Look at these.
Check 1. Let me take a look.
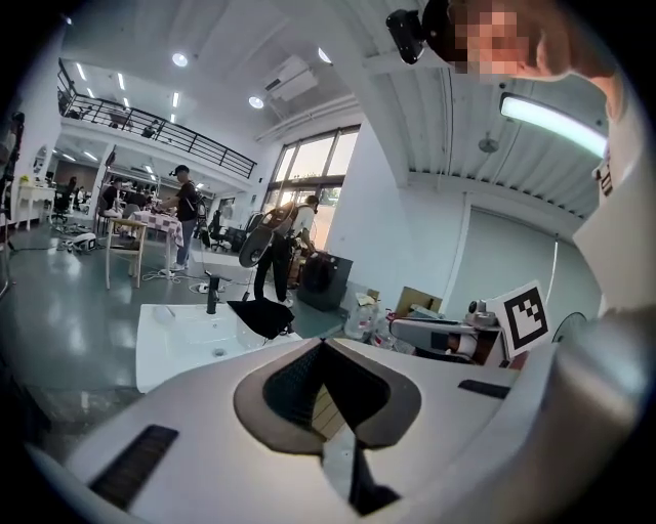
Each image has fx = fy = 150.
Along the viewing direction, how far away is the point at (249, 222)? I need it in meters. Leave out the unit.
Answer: 4.62
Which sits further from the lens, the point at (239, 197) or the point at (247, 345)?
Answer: point at (239, 197)
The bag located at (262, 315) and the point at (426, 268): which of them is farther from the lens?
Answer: point at (426, 268)
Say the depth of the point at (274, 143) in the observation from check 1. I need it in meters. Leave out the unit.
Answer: 5.26
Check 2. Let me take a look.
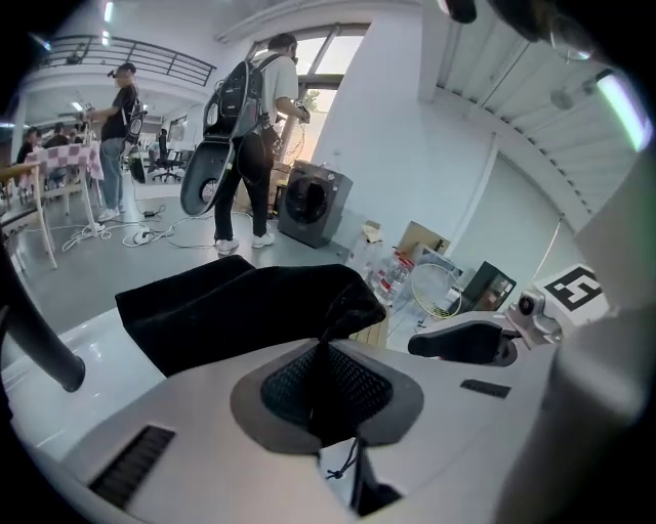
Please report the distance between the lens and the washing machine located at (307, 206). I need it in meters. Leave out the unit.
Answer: 1.61
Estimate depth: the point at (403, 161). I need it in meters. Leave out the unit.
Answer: 1.71
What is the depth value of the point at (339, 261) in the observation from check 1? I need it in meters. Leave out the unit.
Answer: 2.16
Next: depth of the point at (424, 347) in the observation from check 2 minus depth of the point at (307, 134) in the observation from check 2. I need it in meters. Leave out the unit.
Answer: -2.17
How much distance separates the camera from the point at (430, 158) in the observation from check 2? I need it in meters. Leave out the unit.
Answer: 1.56
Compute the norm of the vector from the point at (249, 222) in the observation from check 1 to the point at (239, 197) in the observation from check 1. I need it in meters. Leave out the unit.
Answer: 2.41
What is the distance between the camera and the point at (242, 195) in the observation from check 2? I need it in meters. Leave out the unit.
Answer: 2.22
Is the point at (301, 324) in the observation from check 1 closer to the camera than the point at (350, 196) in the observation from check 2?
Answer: yes
